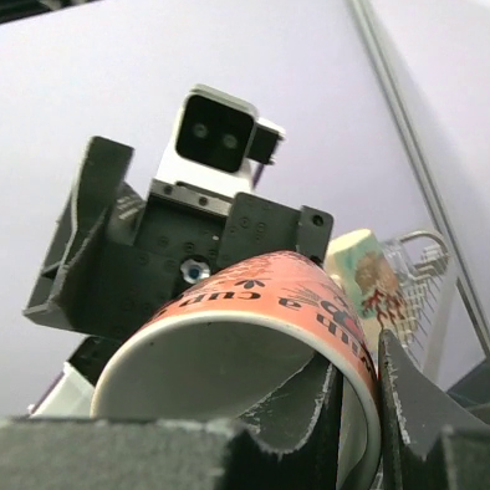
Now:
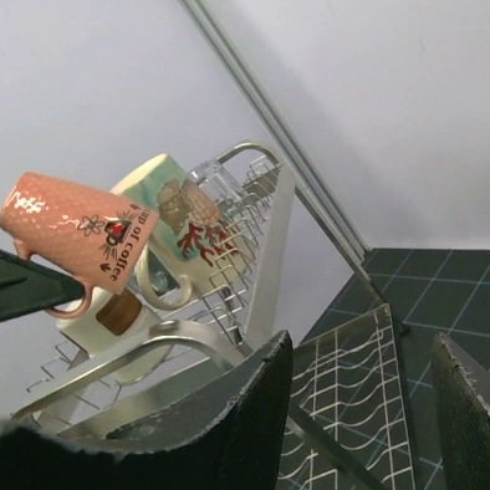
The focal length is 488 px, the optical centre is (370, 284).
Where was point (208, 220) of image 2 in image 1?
[389, 289]
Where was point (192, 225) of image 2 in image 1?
[377, 291]
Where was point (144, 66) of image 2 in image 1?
[348, 152]
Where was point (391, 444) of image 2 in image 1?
out of view
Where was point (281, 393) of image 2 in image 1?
on the gripper
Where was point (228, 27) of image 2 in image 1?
[420, 132]
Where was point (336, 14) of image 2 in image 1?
out of view
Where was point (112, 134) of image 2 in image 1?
[310, 201]
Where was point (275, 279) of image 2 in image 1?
[439, 351]
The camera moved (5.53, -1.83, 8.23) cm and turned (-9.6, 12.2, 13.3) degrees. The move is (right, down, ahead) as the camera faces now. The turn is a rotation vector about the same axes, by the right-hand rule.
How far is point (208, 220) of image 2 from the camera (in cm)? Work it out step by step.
In image 1: (389, 289)
Lens distortion: small
Corrected for the turn = (389, 289) rotated by (9.6, -12.2, -13.3) degrees = (275, 214)
Disparity in x = 275 - 208 = 67 px
Pixels from centre = 275 - 370 = -95 px
Depth = (focal length * move right - pixels from centre * move ahead) / disparity = (488 * 5.53 - (-95) * 8.23) / 67 = (2698.64 - (-781.85)) / 67 = 3480.49 / 67 = 51.9 cm
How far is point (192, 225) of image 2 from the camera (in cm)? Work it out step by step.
In image 1: (377, 291)
Lens distortion: small
Corrected for the turn = (377, 291) rotated by (9.6, -12.2, -13.3) degrees = (264, 219)
Disparity in x = 264 - 192 = 72 px
Pixels from centre = 264 - 370 = -106 px
Depth = (focal length * move right - pixels from centre * move ahead) / disparity = (488 * 5.53 - (-106) * 8.23) / 72 = (2698.64 - (-872.38)) / 72 = 3571.02 / 72 = 49.6 cm
